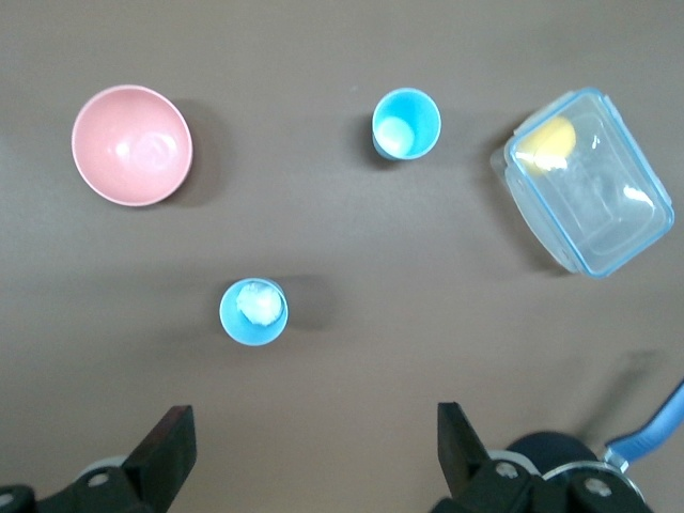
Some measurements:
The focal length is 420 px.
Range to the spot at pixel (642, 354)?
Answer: 0.584 m
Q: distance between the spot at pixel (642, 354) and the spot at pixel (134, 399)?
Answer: 0.709 m
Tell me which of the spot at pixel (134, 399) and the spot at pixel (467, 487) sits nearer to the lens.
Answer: the spot at pixel (467, 487)
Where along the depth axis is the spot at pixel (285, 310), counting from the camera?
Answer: 0.509 m
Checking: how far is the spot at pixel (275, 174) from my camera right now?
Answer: 0.532 m
